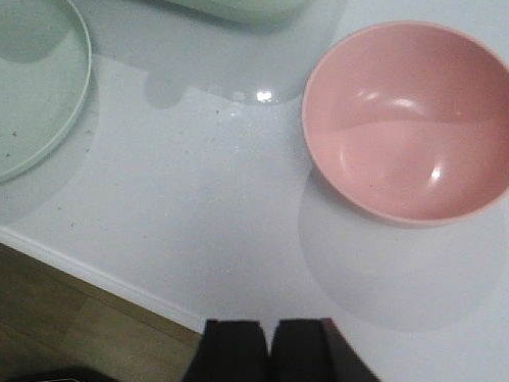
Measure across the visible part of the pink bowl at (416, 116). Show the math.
True span ~ 13.8 cm
Opposite edges: (337, 44), (495, 201)
Span in pixels = sqrt((495 - 337)**2 + (201 - 44)**2) = 223 px
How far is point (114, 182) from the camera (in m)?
0.348
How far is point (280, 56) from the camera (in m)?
0.381
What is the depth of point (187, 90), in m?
0.371
